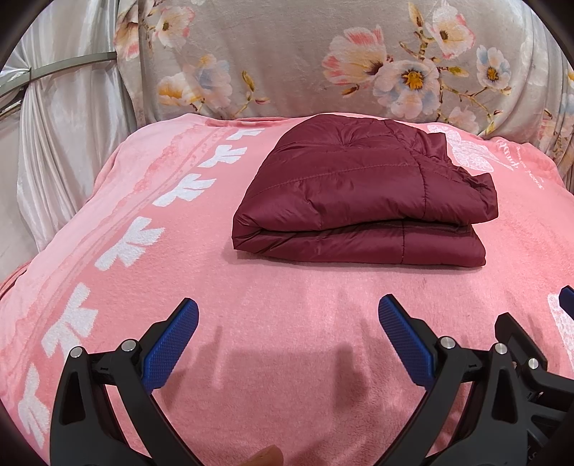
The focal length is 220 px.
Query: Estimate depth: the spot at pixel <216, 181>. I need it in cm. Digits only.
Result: 38.0
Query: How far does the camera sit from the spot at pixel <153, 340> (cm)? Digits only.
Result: 7.0
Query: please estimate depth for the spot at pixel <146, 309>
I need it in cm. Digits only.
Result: 17.2
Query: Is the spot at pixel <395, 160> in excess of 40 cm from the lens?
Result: no
